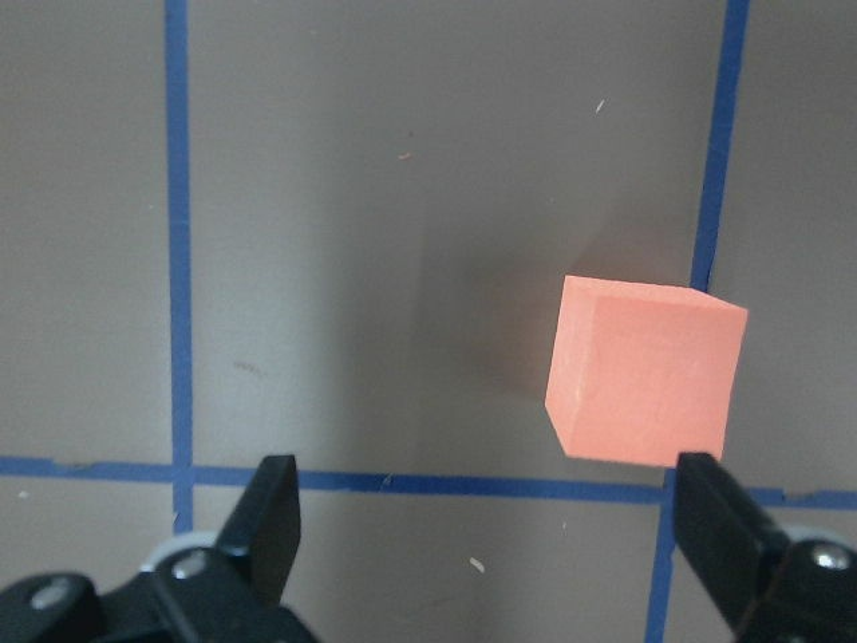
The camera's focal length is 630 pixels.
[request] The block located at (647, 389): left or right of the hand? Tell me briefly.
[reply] It's right for the block located at (647, 389).
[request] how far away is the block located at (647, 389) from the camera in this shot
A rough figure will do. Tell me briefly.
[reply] Depth: 24cm.
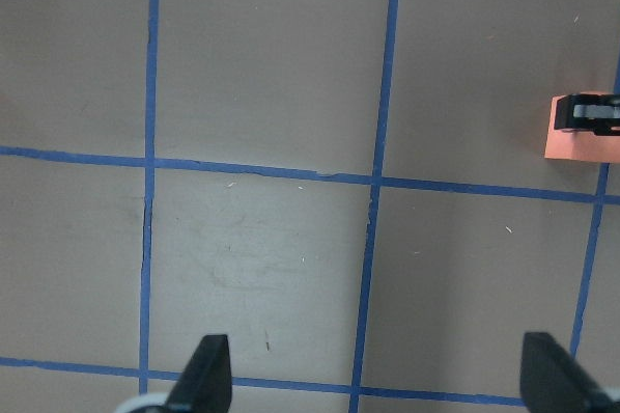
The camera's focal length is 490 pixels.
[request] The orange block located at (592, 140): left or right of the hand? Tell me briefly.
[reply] It's right for the orange block located at (592, 140).
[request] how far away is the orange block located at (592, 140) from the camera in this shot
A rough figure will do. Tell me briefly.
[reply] Depth: 45cm.
